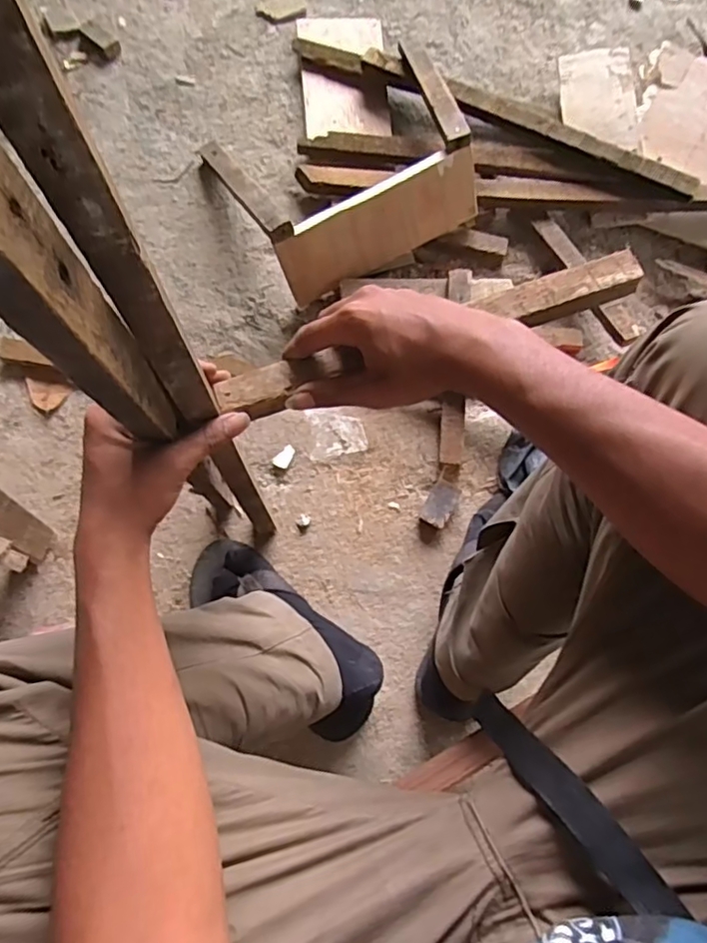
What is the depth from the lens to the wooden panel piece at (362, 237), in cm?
80.5
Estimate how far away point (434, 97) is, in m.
0.81
